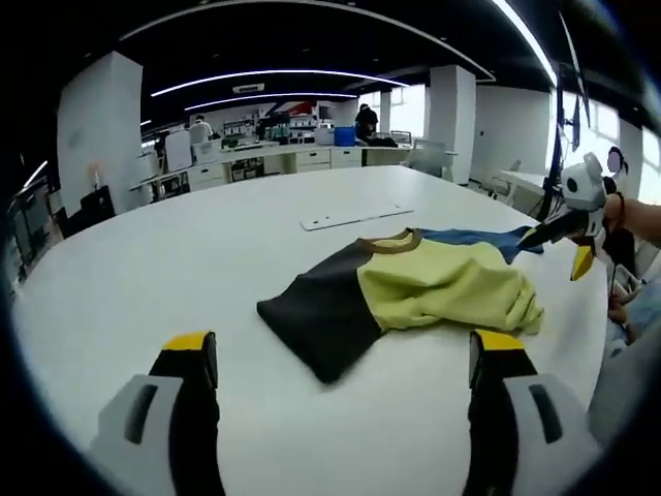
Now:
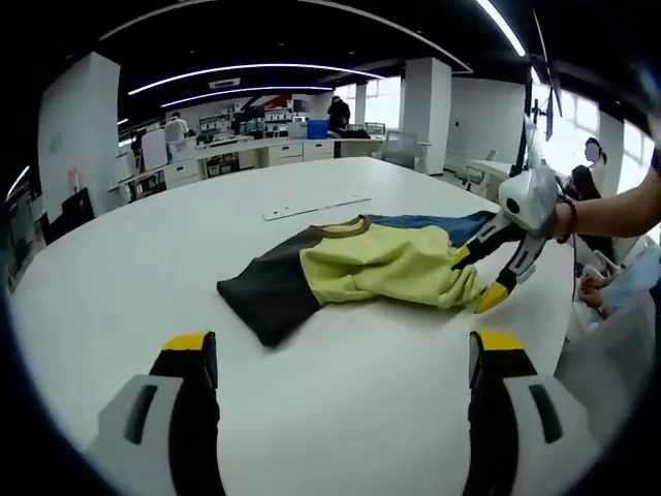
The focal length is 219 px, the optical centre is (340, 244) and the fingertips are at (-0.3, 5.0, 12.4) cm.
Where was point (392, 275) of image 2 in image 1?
[458, 297]
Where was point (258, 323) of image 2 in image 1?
[311, 354]
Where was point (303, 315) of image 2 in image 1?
[363, 344]
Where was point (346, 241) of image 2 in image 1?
[399, 257]
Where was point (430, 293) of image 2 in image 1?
[496, 315]
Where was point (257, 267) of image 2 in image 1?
[303, 285]
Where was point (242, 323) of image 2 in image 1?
[290, 353]
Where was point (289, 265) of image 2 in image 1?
[339, 284]
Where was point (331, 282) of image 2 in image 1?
[392, 306]
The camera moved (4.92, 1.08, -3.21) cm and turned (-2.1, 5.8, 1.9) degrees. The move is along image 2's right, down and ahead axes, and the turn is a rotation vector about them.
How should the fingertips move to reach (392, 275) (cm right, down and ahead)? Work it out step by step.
Match in image 1: (458, 297)
Lens distortion: too large to triangulate
Estimated depth ~ 26.1 cm
Right of the camera ~ 6.4 cm
Down from the camera ~ 3.8 cm
From the fingertips = (right, down, depth) - fingertips = (6.4, 3.8, 26.1) - (-0.3, 5.0, 12.4) = (6.7, -1.2, 13.7) cm
Between the fingers? no
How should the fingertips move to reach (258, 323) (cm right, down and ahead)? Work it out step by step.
Match in image 1: (311, 354)
Lens distortion: too large to triangulate
Estimated depth ~ 21.3 cm
Right of the camera ~ -8.8 cm
Down from the camera ~ 8.6 cm
From the fingertips = (right, down, depth) - fingertips = (-8.8, 8.6, 21.3) - (-0.3, 5.0, 12.4) = (-8.5, 3.6, 8.9) cm
Between the fingers? no
